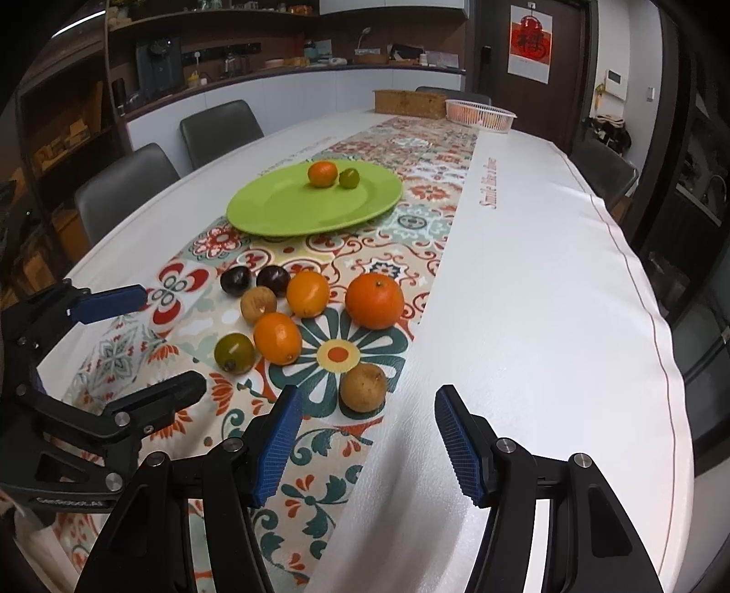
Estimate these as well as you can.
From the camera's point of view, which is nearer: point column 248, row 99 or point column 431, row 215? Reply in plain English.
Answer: Between point column 248, row 99 and point column 431, row 215, the one more in the foreground is point column 431, row 215.
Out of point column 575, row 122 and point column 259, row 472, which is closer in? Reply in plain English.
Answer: Of point column 575, row 122 and point column 259, row 472, the camera is closer to point column 259, row 472.
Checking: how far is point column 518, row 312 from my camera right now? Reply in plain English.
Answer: The estimated depth of point column 518, row 312 from the camera is 8.2 inches.
